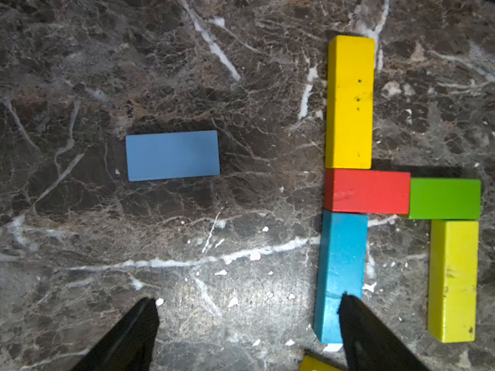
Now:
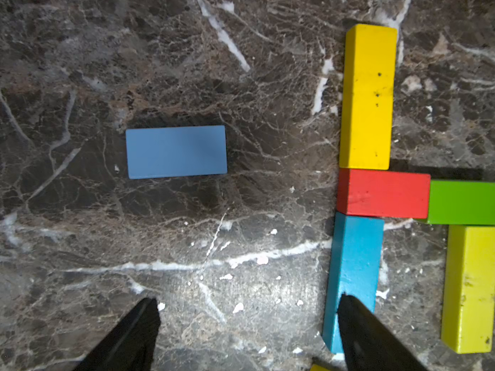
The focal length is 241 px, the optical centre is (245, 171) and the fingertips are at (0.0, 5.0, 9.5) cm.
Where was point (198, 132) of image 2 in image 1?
[192, 137]
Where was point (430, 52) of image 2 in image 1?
[408, 60]
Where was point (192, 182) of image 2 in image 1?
[187, 183]
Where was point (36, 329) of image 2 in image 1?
[42, 325]
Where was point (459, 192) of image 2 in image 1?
[439, 189]
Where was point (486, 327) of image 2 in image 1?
[469, 317]
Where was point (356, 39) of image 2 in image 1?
[337, 49]
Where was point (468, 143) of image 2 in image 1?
[447, 143]
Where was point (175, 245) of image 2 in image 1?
[173, 243]
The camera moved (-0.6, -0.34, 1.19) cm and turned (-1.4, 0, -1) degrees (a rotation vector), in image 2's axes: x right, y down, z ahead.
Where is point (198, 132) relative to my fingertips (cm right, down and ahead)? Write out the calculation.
In image 1: (192, 137)
Lens distortion: small
Corrected for the turn = (192, 137) rotated by (1.4, 0, 1) degrees = (192, 130)
Parallax in x = 192 − 198 = -6 px, too small to triangulate
Depth by eye ≈ 15.0 cm
Right of the camera ≈ -2.9 cm
Down from the camera ≈ -2.2 cm
Offset = (right, down, depth) − fingertips = (-2.9, -2.2, 15.0) − (0.0, 5.0, 9.5) = (-2.9, -7.2, 5.5) cm
Between the fingers? no
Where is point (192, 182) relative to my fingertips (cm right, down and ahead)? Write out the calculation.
In image 1: (187, 183)
Lens distortion: small
Corrected for the turn = (187, 183) rotated by (1.4, 0, 1) degrees = (187, 176)
Parallax in y = 176 − 182 = -6 px, too small to triangulate
Depth by eye ≈ 16.5 cm
Right of the camera = (x − centre x) × depth / focal length = (192 − 245) × 16.5 / 241 = -3.6 cm
Down from the camera = (y − centre y) × depth / focal length = (182 − 171) × 16.5 / 241 = 0.8 cm
Offset = (right, down, depth) − fingertips = (-3.6, 0.8, 16.5) − (0.0, 5.0, 9.5) = (-3.6, -4.2, 7.0) cm
Between the fingers? no
